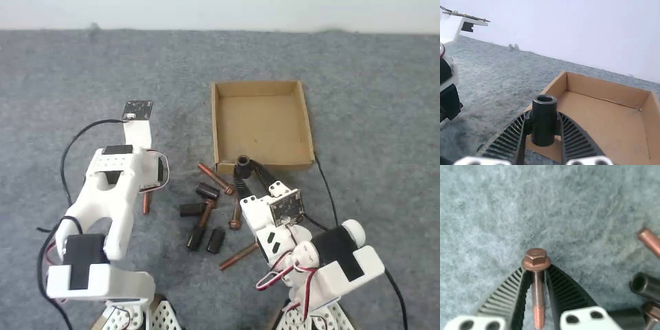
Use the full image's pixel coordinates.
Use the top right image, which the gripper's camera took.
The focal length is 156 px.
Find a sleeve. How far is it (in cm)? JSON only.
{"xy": [544, 106], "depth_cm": 11.1}
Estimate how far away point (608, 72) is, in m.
0.433
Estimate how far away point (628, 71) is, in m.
0.413
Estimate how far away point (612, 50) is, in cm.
40.6
